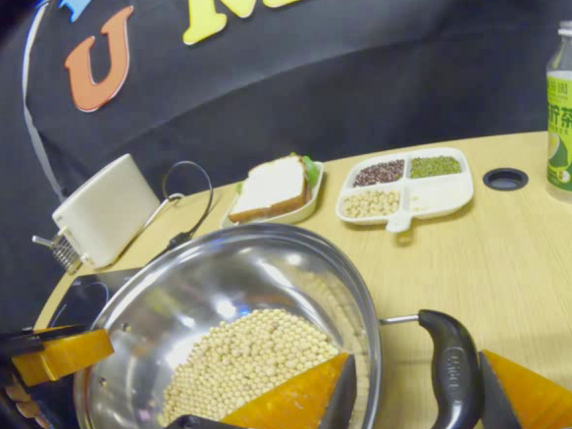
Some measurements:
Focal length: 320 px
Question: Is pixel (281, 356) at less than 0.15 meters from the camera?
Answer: no

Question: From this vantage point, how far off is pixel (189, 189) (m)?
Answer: 0.850 meters

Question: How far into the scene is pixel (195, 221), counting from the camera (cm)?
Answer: 56.5 centimeters

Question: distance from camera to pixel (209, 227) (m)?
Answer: 0.523 meters

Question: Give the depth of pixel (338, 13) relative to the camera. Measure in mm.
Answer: 501 millimeters

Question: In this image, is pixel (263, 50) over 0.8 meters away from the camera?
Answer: no

